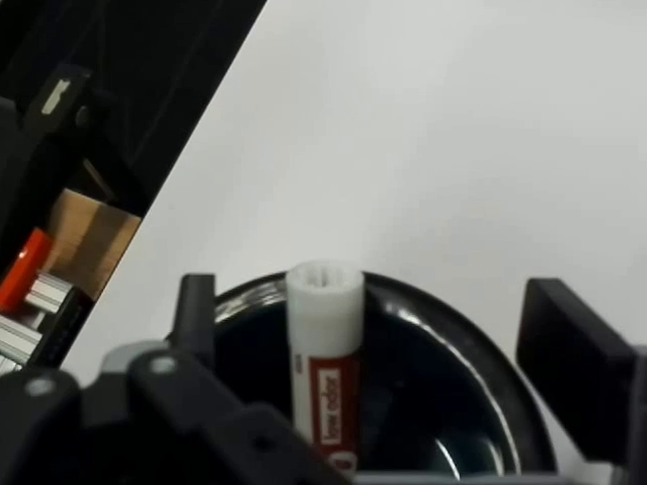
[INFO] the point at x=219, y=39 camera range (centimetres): 139.2
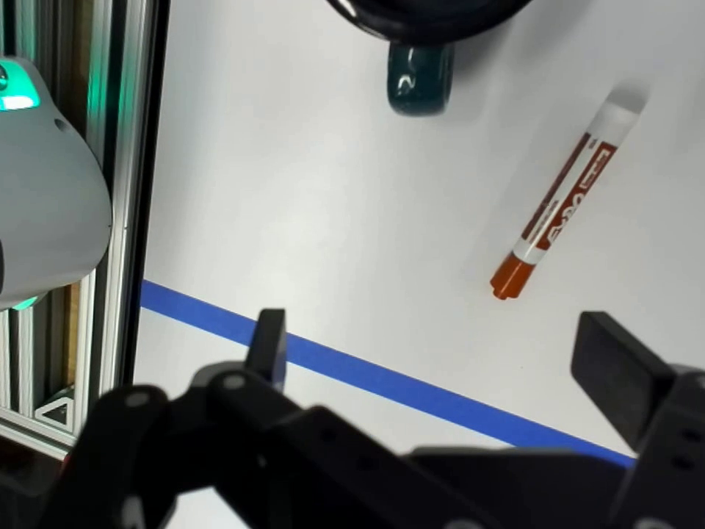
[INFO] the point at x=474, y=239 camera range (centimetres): 32.8
